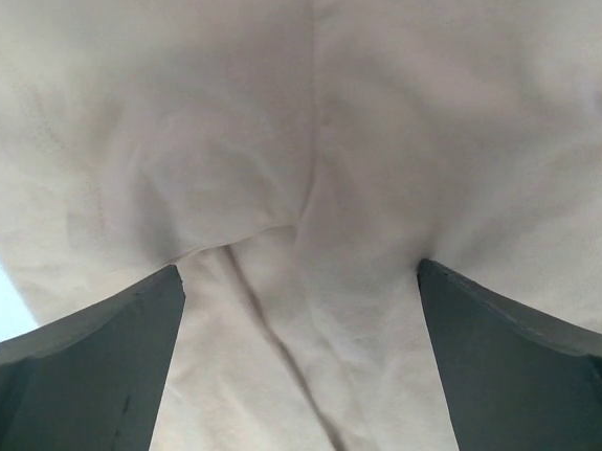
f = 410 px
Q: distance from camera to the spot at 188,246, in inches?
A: 6.7 in
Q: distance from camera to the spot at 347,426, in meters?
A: 0.194 m
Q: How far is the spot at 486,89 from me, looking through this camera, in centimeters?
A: 12.4 cm
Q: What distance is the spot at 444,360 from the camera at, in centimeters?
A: 12.5 cm
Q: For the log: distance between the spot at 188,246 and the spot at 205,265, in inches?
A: 0.4 in
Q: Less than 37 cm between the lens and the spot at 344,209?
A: Yes
